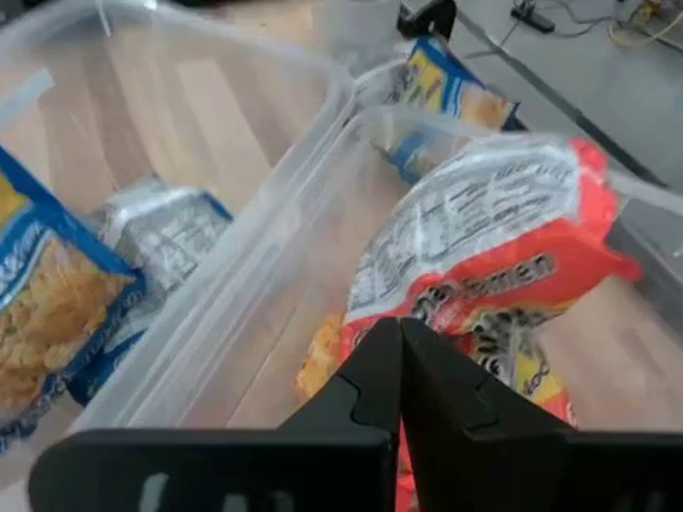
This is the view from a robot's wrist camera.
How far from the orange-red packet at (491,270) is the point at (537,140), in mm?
74 millimeters

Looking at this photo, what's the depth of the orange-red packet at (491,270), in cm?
15.6 centimeters

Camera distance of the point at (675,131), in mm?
1961 millimeters

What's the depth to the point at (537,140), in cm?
19.4 centimeters

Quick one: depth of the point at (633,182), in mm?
220 millimeters

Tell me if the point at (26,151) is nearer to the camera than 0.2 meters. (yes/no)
no

